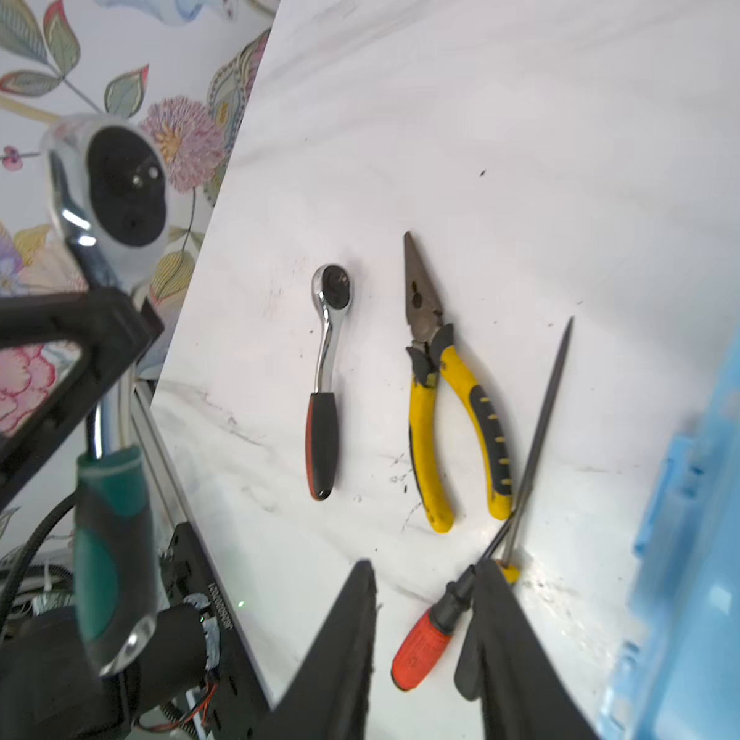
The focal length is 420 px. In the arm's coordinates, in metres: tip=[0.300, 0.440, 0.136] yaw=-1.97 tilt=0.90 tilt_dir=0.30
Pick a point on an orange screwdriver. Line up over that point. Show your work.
Orange screwdriver: at (426, 643)
Where the gripper would land: (581, 508)
Error right in the image ≈ -0.077 m
Error up in the image ≈ -0.068 m
Image right, in the arm's axes = (cos(yaw), sin(yaw)) = (cos(-1.97), sin(-1.97)) = (-0.389, -0.921)
Image up, in the arm's axes = (-sin(yaw), cos(yaw)) = (0.921, -0.389)
Move = error right × image right + error up × image up = -0.077 × (-0.389, -0.921) + (-0.068) × (0.921, -0.389) = (-0.033, 0.097) m
Target = tip + move = (0.300, 0.440) + (-0.033, 0.097) = (0.267, 0.537) m
Length of the move = √((-0.033)² + 0.097²) = 0.102 m
Lined up before moving (within 0.02 m)? 0.102 ≥ 0.02, so no
